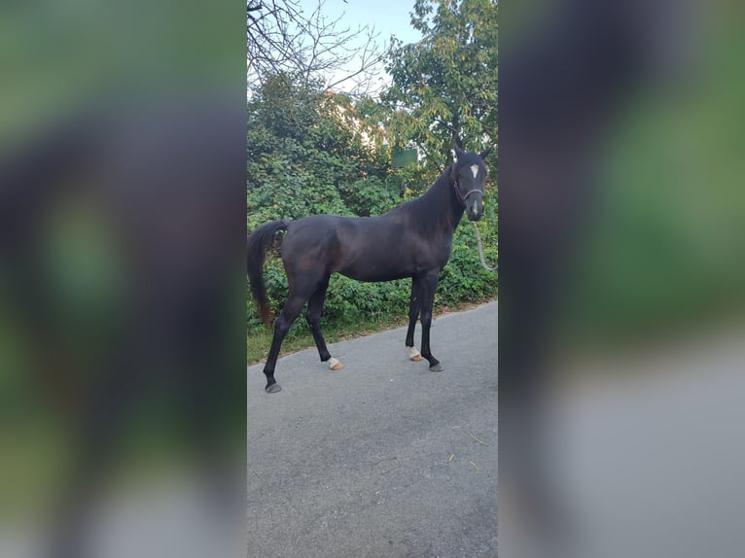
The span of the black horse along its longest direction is 2.42 m.
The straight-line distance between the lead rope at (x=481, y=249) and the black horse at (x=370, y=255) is 1.24 m.
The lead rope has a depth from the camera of 3.82 m.
